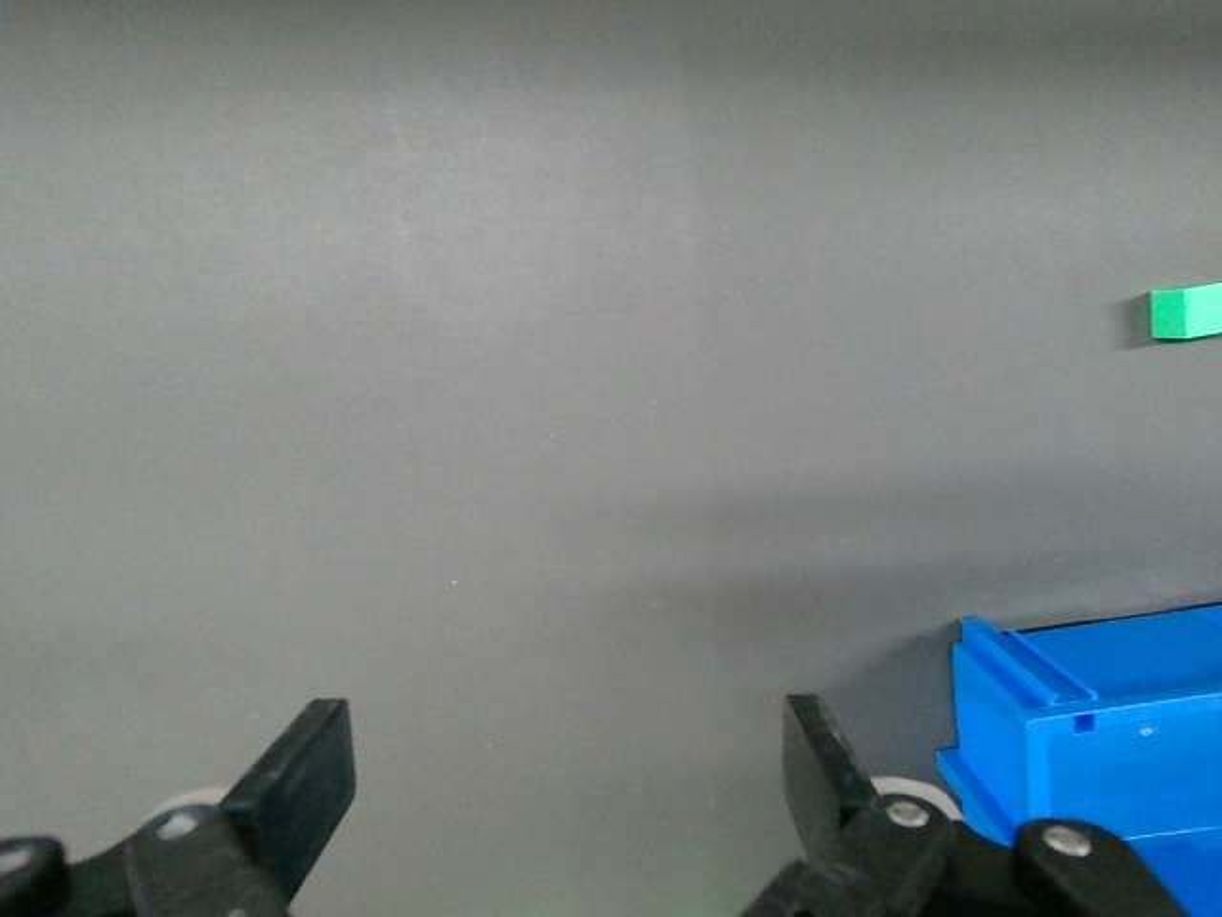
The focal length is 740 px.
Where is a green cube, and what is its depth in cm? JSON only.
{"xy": [1186, 314], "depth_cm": 52.4}
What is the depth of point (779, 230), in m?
0.54
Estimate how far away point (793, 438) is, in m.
0.56
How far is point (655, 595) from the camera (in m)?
0.59
